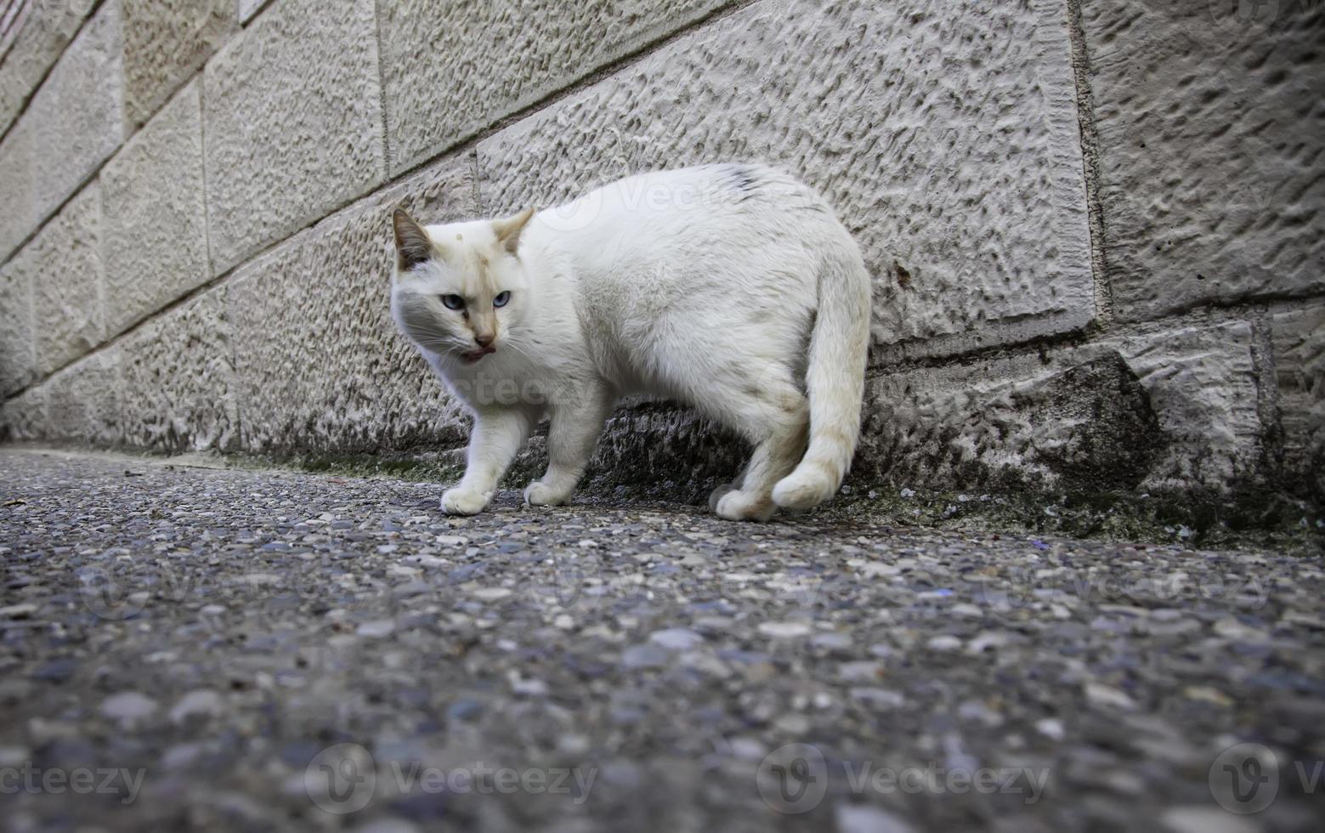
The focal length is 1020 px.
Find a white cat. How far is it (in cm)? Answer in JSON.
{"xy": [649, 327], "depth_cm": 87.2}
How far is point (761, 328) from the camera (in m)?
0.827
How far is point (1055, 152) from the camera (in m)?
0.767
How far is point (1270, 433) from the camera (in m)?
0.692
